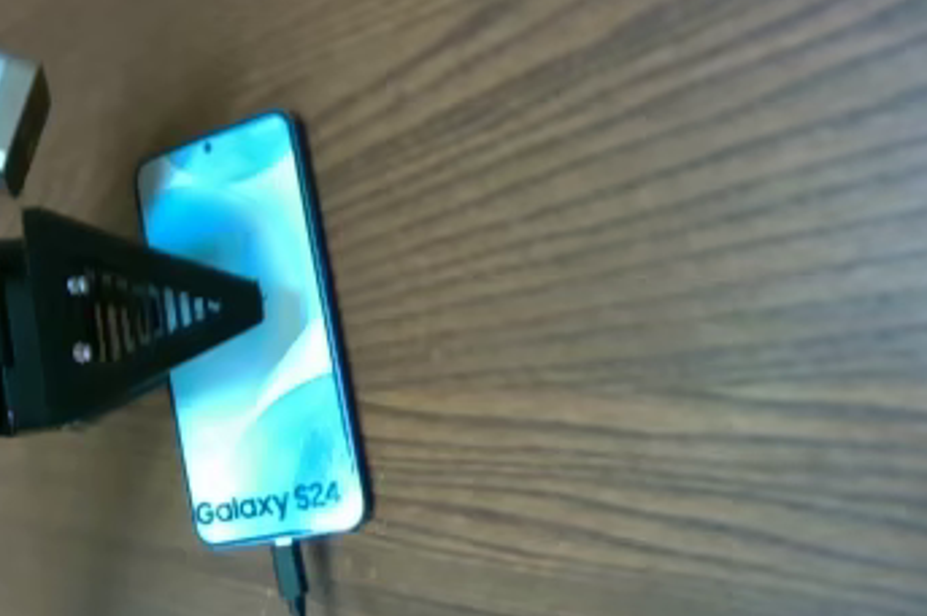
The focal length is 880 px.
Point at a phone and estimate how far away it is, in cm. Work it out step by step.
Location: (274, 471)
Opposite edges: (216, 133), (285, 535)
Size in pixels = √((285 − 216)² + (535 − 133)²) = 408 px
True size ≈ 15.8 cm
Distance = focal length × true size ÷ size in pixels = 880 × 15.8 ÷ 408 = 34.1 cm
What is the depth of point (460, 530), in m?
0.30
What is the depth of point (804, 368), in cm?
21.5
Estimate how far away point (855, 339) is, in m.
0.21
